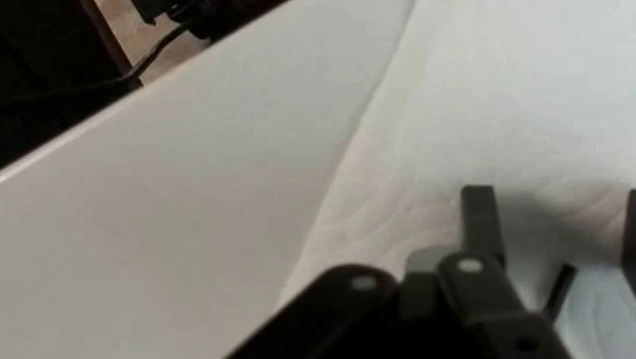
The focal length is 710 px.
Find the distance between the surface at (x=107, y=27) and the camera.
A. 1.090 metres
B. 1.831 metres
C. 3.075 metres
A
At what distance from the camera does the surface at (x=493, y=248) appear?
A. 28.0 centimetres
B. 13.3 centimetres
B
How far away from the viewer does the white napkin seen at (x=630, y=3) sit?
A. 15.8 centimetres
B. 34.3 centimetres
A
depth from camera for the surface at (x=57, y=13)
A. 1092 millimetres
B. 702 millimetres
A
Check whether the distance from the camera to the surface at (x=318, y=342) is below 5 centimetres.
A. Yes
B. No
B
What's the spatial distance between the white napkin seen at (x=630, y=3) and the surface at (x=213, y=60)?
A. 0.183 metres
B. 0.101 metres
B
